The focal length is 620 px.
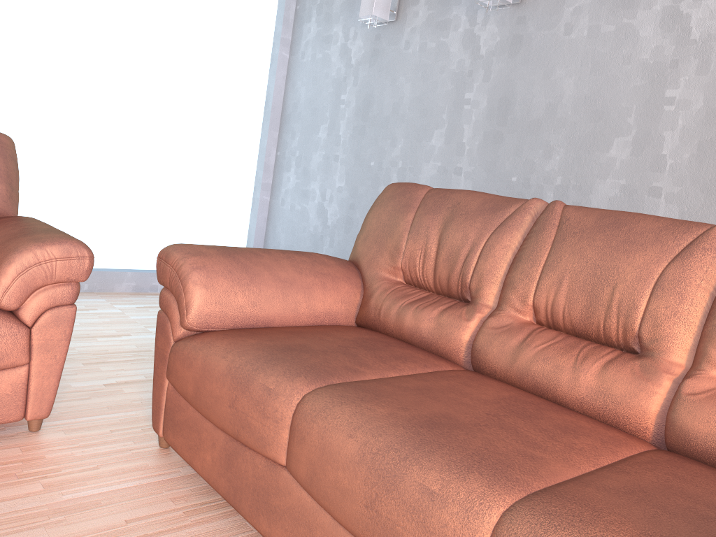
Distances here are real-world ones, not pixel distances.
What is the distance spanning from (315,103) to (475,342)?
2.91 meters

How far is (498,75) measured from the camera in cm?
313

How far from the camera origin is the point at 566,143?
284 cm

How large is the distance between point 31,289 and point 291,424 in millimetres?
971

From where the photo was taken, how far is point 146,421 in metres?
2.17

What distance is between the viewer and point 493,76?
3156 millimetres

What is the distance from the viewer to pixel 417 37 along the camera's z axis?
357 centimetres

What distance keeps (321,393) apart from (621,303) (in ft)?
2.57

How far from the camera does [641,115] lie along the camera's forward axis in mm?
2584

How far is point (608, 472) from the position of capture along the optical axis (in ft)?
3.91

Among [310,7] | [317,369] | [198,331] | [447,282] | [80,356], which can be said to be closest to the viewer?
[317,369]

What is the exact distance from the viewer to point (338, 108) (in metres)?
4.08

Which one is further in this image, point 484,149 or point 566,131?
point 484,149

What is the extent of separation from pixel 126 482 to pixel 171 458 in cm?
20

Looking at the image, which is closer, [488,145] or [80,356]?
[80,356]

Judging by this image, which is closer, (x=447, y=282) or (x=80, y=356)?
(x=447, y=282)

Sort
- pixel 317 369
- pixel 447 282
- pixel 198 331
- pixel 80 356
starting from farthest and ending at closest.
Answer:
pixel 80 356 → pixel 447 282 → pixel 198 331 → pixel 317 369

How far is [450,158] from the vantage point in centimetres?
335

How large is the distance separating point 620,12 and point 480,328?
5.65 feet

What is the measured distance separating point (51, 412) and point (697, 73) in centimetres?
270

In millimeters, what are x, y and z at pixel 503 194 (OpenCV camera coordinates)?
(726, -371, 3087)

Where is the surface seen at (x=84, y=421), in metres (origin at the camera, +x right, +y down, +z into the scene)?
(-0.92, 0.52, 2.09)

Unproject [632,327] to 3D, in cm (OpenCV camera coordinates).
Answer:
(68, 15, 153)
